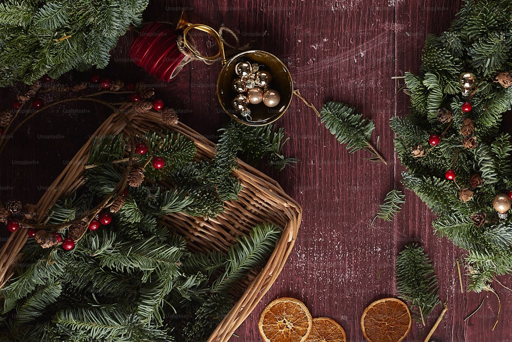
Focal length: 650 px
How far from the camera would you say the brass bowl at pixel column 275, row 84 is? Tell me briefly.
Answer:
Approximately 82.6 cm.
Give the depth of the cluster of small ornaments at pixel column 252, row 88 relative to the camera. Tell me briefly.
Answer:
Depth: 80.9 cm.
I'd like the distance from the camera to the pine needle sprig at pixel column 417, row 281. Tell me briefly.
Answer:
Roughly 86.3 cm from the viewpoint.
how far is the brass bowl at pixel column 275, row 84 from the pine needle sprig at pixel column 417, row 281 in real life
Tell me briefly.
Answer:
The distance is about 32.4 cm.
What's the distance from my viewpoint to the point at column 428, row 117? Tell me briefly.
Answer:
The depth is 79.6 cm.
what is distance of the point at column 246, row 138 to the camera
Tell me briefly.
Answer:
Roughly 82.2 cm from the viewpoint.
What distance is the point at column 465, row 72 from the camera at? Tell me briefly.
Answer:
The point at column 465, row 72 sits about 76.2 cm away.
Is the gap between the camera and the point at column 397, row 52 smaller than 200 cm? (Y/N)
Answer:
Y
